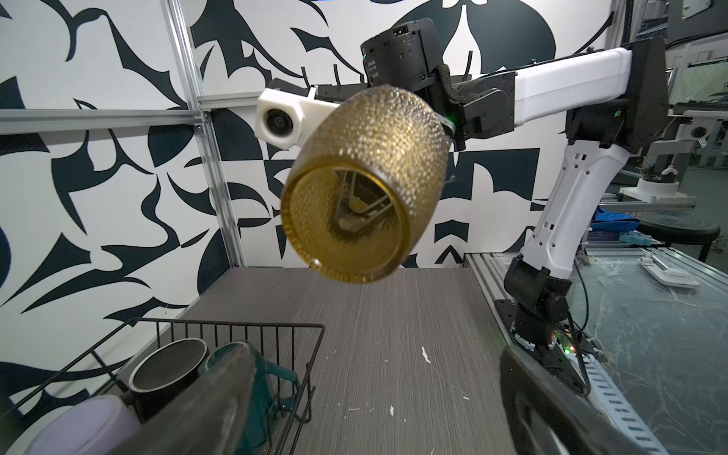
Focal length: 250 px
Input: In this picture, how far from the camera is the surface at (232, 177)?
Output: about 798 mm
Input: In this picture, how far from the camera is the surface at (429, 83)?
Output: about 245 mm
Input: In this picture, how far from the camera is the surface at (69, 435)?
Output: about 214 mm
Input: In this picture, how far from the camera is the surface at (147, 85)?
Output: about 578 mm
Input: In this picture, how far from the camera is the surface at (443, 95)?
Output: about 256 mm
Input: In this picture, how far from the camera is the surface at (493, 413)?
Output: about 374 mm
